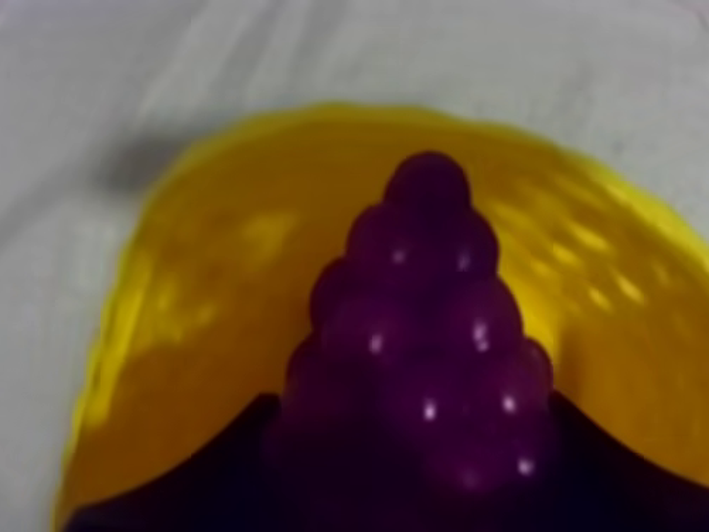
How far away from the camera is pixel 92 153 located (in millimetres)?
289

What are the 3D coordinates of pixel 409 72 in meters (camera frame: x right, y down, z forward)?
(0.028, -0.101, 0.272)

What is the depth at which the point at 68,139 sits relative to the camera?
0.960 feet

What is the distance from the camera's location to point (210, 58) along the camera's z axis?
0.944ft

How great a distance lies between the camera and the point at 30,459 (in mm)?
269

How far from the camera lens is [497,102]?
0.867ft

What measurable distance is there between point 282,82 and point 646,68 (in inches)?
7.93

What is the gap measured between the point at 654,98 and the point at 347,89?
0.551 feet

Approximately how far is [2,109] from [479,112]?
1.001ft

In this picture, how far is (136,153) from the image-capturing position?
0.937 feet

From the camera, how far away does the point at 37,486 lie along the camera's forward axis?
0.27 meters

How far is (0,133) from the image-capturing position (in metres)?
0.30

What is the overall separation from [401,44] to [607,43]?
11.6cm

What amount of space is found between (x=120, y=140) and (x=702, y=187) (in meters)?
0.32

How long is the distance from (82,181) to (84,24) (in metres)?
0.11

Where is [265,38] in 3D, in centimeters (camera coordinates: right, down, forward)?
(-5.1, -12.7, 28.5)

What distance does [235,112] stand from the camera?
28.1 cm

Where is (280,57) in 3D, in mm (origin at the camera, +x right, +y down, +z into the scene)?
(-41, -114, 282)
